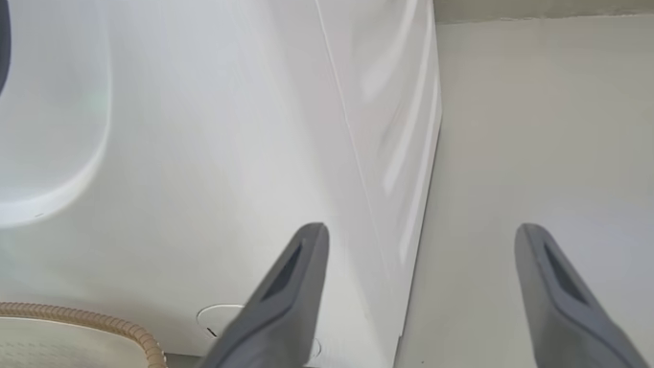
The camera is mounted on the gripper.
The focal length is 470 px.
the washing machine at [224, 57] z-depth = 20.4 cm
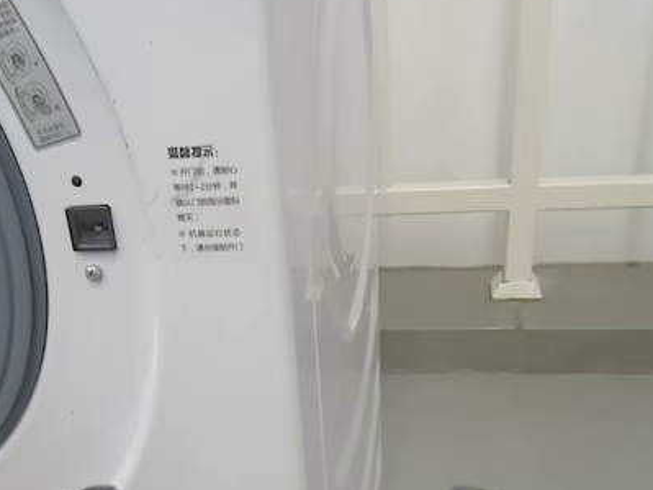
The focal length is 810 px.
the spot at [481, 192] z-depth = 108.9 cm
